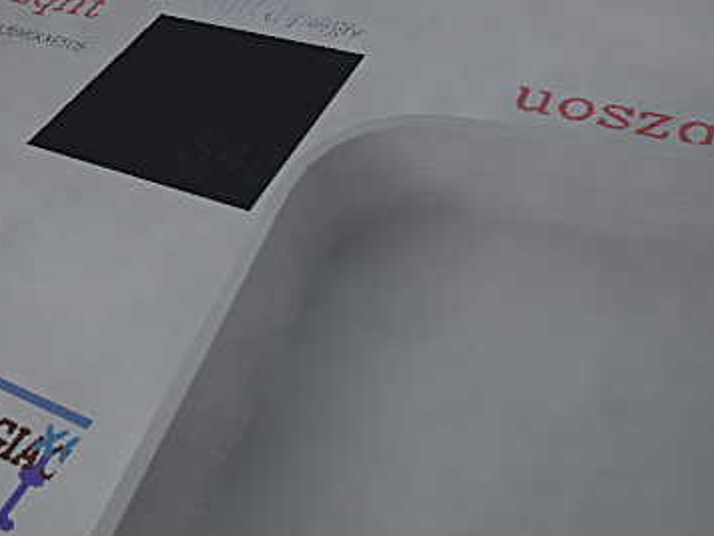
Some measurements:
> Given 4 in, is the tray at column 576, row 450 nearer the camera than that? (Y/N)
N
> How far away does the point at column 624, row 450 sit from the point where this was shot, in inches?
approximately 6.8 in
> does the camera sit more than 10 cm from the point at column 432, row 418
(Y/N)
Y
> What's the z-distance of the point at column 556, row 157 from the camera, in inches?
approximately 7.9 in
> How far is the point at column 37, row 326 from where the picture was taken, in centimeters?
approximately 23.9 cm
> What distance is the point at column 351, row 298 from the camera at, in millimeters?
approximately 221 mm
